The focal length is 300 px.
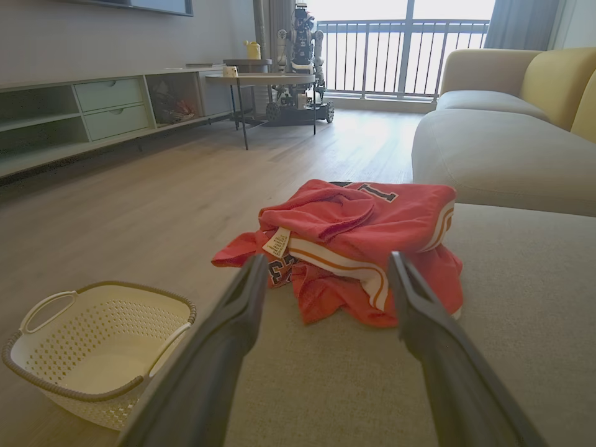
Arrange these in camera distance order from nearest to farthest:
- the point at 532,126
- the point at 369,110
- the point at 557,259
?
1. the point at 557,259
2. the point at 532,126
3. the point at 369,110

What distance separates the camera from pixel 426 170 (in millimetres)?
946

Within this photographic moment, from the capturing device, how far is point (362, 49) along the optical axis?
3738 millimetres

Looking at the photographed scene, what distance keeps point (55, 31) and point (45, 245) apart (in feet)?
4.62

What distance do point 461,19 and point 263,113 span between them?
239.8 centimetres

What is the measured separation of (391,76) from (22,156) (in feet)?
11.93

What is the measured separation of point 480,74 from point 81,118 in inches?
113.12

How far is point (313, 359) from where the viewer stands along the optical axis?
0.779ft

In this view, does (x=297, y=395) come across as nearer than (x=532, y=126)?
Yes

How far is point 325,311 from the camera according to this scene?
0.27 meters

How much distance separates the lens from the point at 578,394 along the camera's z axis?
18.5cm

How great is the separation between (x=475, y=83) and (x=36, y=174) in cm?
324.0

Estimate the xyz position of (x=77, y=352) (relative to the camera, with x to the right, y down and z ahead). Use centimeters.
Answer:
(-47.6, 27.8, 66.7)

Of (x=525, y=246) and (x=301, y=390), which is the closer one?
(x=301, y=390)

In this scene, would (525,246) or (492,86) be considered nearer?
(525,246)

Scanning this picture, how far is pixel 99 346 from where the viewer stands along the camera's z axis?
2.317ft

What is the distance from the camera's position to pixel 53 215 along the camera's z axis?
1365 mm

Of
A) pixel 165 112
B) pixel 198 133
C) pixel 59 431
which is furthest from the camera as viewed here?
pixel 198 133

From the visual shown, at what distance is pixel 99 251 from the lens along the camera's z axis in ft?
3.59

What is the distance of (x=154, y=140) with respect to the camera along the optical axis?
8.359ft

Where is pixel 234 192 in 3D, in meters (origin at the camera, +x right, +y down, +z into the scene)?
(-0.310, -0.154, 1.538)

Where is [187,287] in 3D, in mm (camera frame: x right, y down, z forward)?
(-328, 192, 923)

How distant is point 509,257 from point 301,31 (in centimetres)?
297.0
